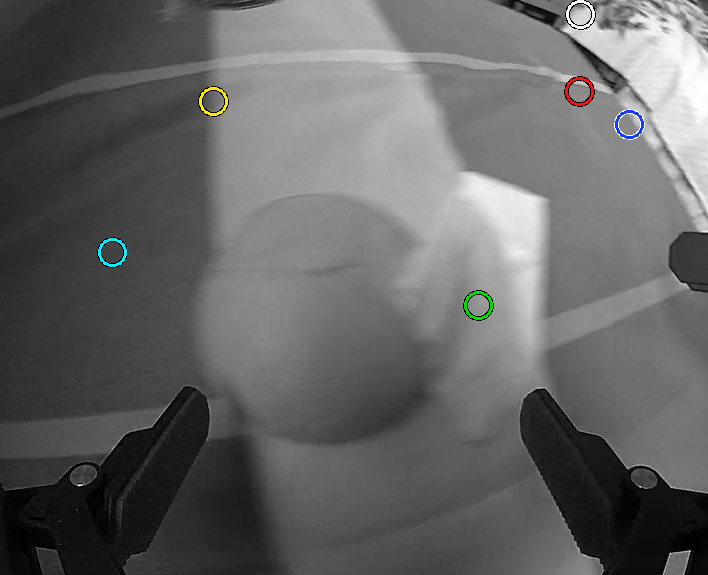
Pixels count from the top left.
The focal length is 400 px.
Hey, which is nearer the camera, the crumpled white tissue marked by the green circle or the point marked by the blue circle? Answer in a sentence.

Comparing the crumpled white tissue marked by the green circle with the point marked by the blue circle, the nearer to the camera is the crumpled white tissue marked by the green circle.

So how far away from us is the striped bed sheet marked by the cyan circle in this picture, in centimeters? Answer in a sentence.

Seen from the camera, the striped bed sheet marked by the cyan circle lies at a depth of 15.2 cm.

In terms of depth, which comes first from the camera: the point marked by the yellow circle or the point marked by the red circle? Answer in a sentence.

Of the point marked by the yellow circle and the point marked by the red circle, nearest the camera position is the point marked by the yellow circle.

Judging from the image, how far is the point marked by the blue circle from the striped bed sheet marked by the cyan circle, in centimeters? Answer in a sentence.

A straight line from the point marked by the blue circle to the striped bed sheet marked by the cyan circle would be 42.8 cm long.

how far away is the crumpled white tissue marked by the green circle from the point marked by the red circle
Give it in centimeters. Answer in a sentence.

The point marked by the red circle and the crumpled white tissue marked by the green circle are 28.3 cm apart.

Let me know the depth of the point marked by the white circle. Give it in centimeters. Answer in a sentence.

Along the camera's viewing axis, the point marked by the white circle is 61.0 cm out.

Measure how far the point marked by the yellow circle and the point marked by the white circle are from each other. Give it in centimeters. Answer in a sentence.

The Euclidean distance from the point marked by the yellow circle to the point marked by the white circle measures 84.9 cm.

